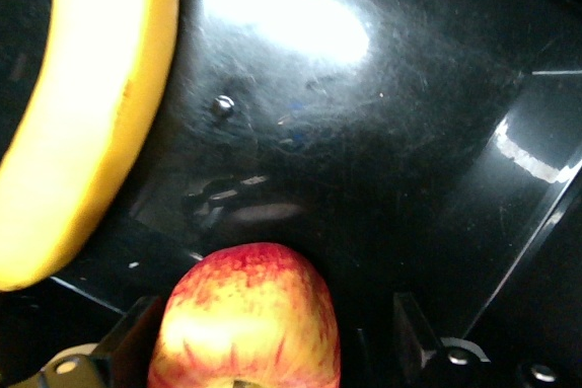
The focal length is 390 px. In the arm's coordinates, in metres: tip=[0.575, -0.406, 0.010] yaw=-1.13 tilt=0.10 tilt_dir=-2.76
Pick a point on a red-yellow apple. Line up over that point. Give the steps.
Red-yellow apple: pixel (246, 323)
Where the gripper would land: (280, 303)
Gap right in the picture ≈ -0.008 m
Gap up in the picture ≈ 0.017 m (measured parallel to the ground, though from here the point appears below the landing spot)
Picture right, in the arm's axes = (cos(yaw), sin(yaw)) = (cos(-1.13), sin(-1.13)) = (0.427, -0.904)
Picture up, in the arm's axes = (-sin(yaw), cos(yaw)) = (0.904, 0.427)
Move = gap right × picture right + gap up × picture up = -0.008 × (0.427, -0.904) + 0.017 × (0.904, 0.427) = (0.012, 0.014) m
New position = tip + move = (0.575, -0.406) + (0.012, 0.014) = (0.587, -0.392) m
Distance to move = √(0.012² + 0.014²) = 0.018 m
Lined up to begin with (within 0.02 m)? 0.018 < 0.02, so yes
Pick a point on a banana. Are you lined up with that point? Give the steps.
Banana: pixel (89, 110)
Where the gripper would land: (280, 303)
Gap right in the picture ≈ -0.060 m
Gap up in the picture ≈ 0.083 m
Picture right, in the arm's axes = (cos(yaw), sin(yaw)) = (cos(-1.13), sin(-1.13)) = (0.427, -0.904)
Picture up, in the arm's axes = (-sin(yaw), cos(yaw)) = (0.904, 0.427)
Move = gap right × picture right + gap up × picture up = -0.060 × (0.427, -0.904) + 0.083 × (0.904, 0.427) = (0.049, 0.090) m
New position = tip + move = (0.575, -0.406) + (0.049, 0.090) = (0.624, -0.316) m
Distance to move = √(0.049² + 0.090²) = 0.102 m
Lined up (within 0.02 m)? 0.102 ≥ 0.02, so no
